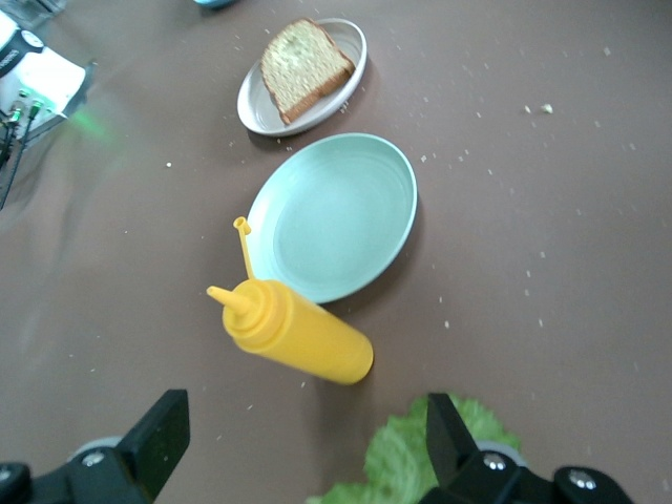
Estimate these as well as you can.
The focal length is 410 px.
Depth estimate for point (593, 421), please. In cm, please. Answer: It's 26.9 cm away.
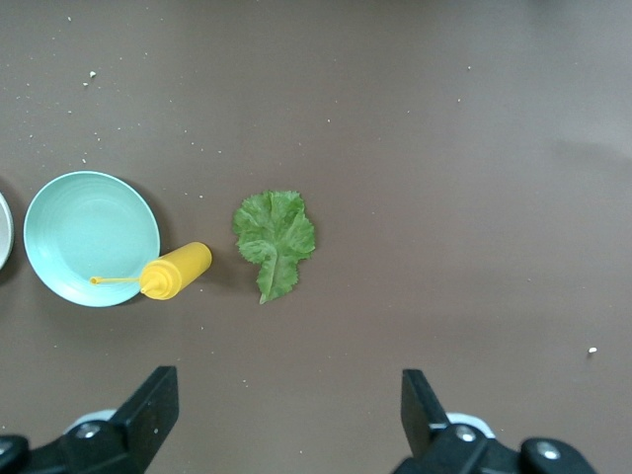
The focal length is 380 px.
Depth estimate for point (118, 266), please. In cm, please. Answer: It's 57.4 cm away.
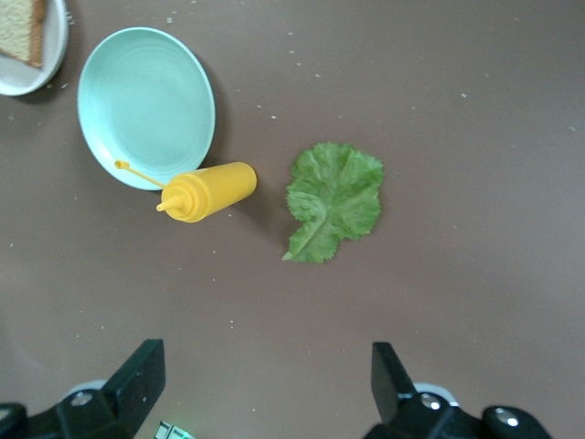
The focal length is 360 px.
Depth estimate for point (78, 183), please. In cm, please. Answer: It's 53.0 cm away.
